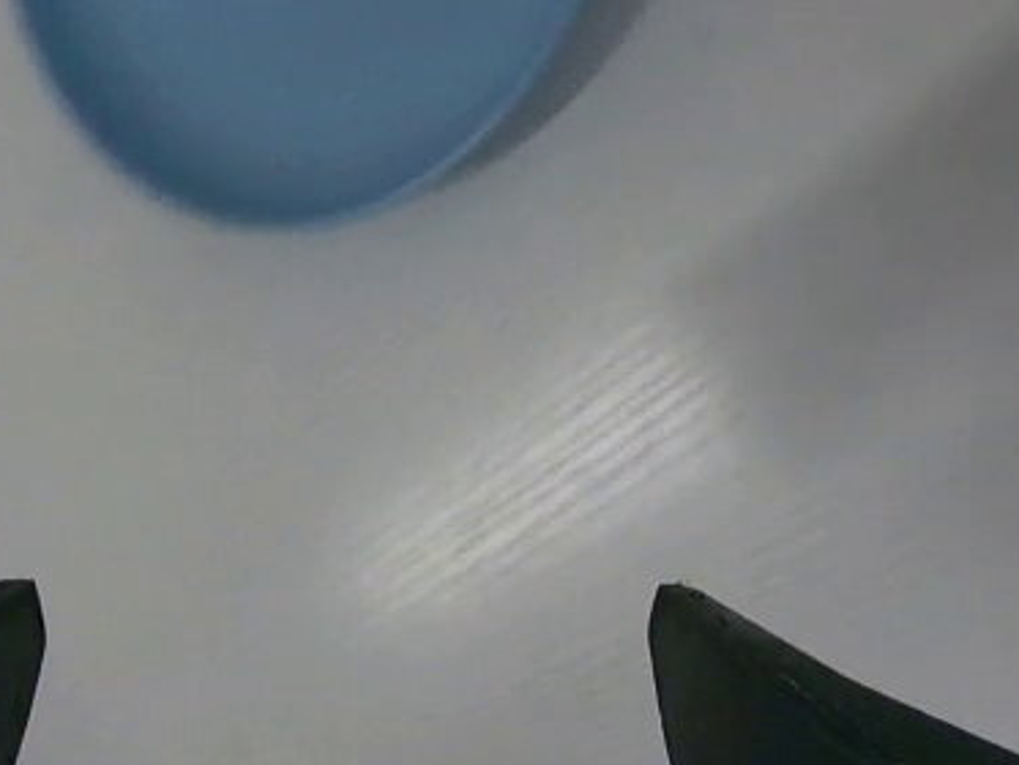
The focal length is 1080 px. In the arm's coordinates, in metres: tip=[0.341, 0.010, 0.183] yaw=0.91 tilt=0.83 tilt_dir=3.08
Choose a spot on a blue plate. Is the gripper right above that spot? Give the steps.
Blue plate: pixel (288, 17)
Going straight down, the gripper lands at: (688, 435)
Gap right in the picture ≈ -0.122 m
Gap up in the picture ≈ 0.114 m
Picture right, in the arm's axes = (cos(yaw), sin(yaw)) = (cos(0.91), sin(0.91)) = (0.614, 0.790)
Picture up, in the arm's axes = (-sin(yaw), cos(yaw)) = (-0.790, 0.614)
Move = gap right × picture right + gap up × picture up = -0.122 × (0.614, 0.790) + 0.114 × (-0.790, 0.614) = (-0.165, -0.026) m
New position = tip + move = (0.341, 0.010) + (-0.165, -0.026) = (0.176, -0.016) m
Length of the move = √((-0.165)² + (-0.026)²) = 0.167 m
Lined up (within 0.02 m)? 0.167 ≥ 0.02, so no
